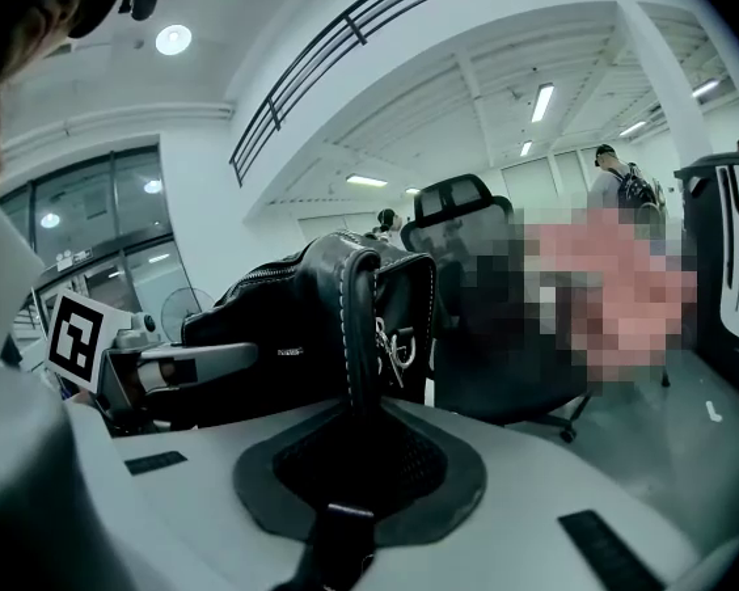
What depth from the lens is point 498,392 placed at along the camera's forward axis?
0.486 m

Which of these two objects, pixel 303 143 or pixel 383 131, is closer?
pixel 303 143

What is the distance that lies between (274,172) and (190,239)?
175.6 centimetres

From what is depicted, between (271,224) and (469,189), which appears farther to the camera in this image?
(271,224)

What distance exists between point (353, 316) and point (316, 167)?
3267 millimetres

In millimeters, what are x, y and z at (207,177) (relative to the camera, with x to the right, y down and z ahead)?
(-2730, -2015, 2494)

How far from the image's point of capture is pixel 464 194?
2.514ft

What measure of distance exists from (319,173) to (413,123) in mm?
1589

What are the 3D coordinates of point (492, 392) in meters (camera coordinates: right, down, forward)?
(0.364, 0.286, 0.498)

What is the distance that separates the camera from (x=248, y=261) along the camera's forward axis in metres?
3.142

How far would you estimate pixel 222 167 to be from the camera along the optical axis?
263.9 cm

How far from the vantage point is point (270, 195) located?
2675mm

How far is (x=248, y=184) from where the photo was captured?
264.5 cm

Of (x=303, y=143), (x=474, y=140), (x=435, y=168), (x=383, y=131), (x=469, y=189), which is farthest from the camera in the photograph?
(x=435, y=168)

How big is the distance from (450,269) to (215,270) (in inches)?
135.92

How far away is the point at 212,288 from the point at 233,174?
206.8 centimetres

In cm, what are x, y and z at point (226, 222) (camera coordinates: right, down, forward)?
(-243.8, -126.1, 282.2)

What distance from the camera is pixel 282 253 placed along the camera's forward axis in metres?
3.603

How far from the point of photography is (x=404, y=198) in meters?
4.709

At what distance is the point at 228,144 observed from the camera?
265.1 cm

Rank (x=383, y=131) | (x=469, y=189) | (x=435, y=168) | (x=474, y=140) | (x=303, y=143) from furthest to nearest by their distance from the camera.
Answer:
(x=435, y=168)
(x=474, y=140)
(x=383, y=131)
(x=303, y=143)
(x=469, y=189)

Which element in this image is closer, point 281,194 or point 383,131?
point 383,131

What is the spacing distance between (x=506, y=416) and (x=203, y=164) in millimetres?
4557
